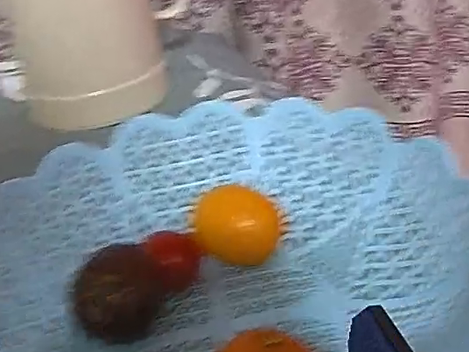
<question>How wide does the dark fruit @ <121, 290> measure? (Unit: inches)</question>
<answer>approximately 1.5 in</answer>
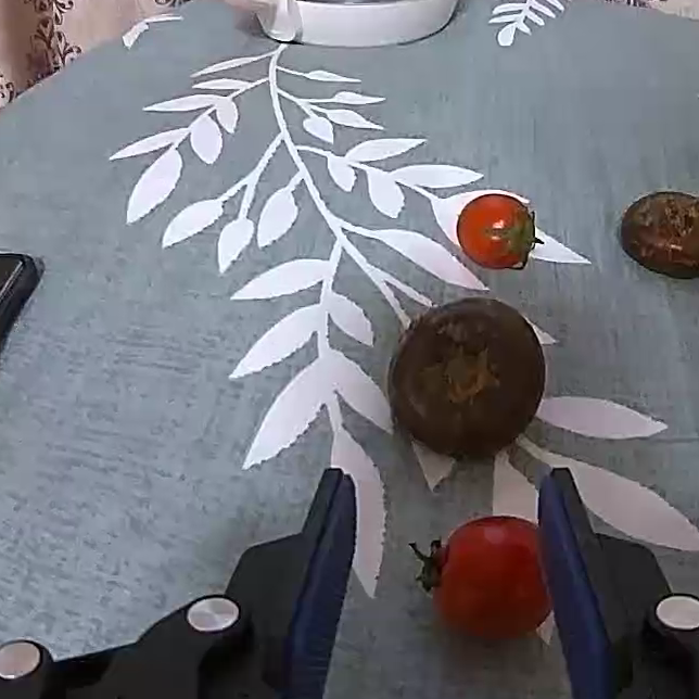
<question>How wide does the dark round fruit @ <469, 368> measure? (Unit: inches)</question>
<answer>approximately 1.6 in</answer>
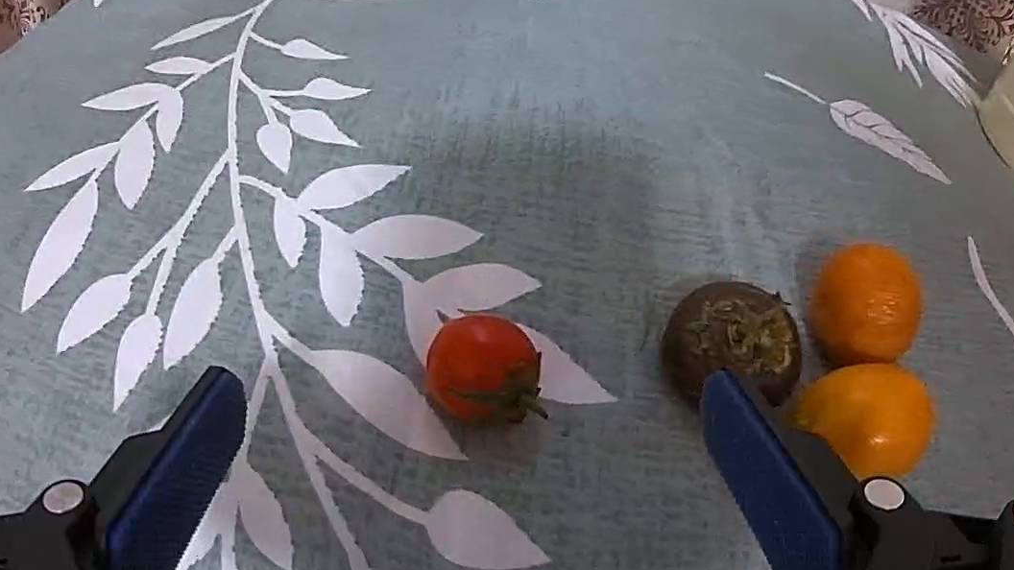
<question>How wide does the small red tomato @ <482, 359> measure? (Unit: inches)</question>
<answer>approximately 1.0 in</answer>
